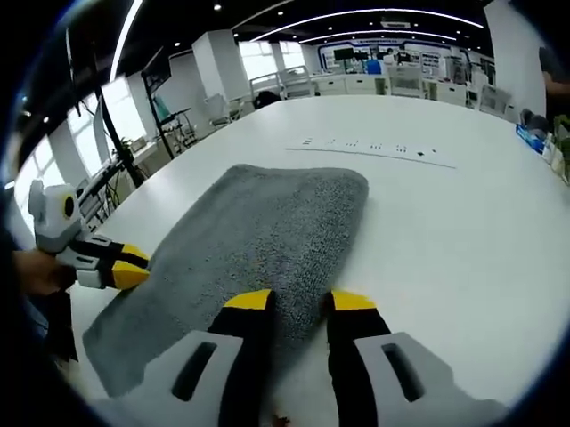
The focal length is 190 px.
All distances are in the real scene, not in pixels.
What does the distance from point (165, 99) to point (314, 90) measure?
11.590ft

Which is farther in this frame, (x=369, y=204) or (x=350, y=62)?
(x=350, y=62)

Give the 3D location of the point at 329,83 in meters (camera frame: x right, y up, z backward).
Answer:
(0.476, 1.697, -2.130)

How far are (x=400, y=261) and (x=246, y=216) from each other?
0.141 metres

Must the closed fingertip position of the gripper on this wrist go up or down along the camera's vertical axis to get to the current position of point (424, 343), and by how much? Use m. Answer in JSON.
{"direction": "down", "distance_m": 0.032}

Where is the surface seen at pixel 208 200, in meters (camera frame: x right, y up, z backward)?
(-0.104, 0.008, -0.211)

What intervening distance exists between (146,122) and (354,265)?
488.6 cm

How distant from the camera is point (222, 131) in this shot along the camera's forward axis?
0.638 meters

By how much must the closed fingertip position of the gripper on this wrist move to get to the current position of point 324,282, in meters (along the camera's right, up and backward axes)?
(0.007, 0.008, 0.016)

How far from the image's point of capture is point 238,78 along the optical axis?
11.289 ft

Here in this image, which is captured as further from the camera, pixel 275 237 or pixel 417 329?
pixel 275 237

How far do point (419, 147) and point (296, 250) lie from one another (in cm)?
27.0

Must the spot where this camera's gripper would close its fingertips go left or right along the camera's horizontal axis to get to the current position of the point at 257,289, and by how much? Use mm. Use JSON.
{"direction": "left", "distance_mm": 36}

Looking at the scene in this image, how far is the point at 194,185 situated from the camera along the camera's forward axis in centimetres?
31.3

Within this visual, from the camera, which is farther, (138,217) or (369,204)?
(138,217)

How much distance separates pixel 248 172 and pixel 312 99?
686mm

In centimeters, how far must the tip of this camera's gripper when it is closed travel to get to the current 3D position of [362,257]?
4.6

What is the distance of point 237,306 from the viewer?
8.3cm

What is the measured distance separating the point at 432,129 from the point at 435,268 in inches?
13.52

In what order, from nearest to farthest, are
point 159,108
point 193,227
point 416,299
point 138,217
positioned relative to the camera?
point 416,299
point 193,227
point 138,217
point 159,108

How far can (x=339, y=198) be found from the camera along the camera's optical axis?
159 mm

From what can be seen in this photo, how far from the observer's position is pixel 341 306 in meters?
0.086

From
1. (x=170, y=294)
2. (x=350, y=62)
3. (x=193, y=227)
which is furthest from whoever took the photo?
(x=350, y=62)

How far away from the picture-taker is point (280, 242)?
0.454 ft

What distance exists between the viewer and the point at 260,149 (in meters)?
0.363

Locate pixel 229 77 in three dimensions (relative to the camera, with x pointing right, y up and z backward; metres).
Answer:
(-1.455, 2.878, -3.257)

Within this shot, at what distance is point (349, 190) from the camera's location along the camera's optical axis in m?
0.165
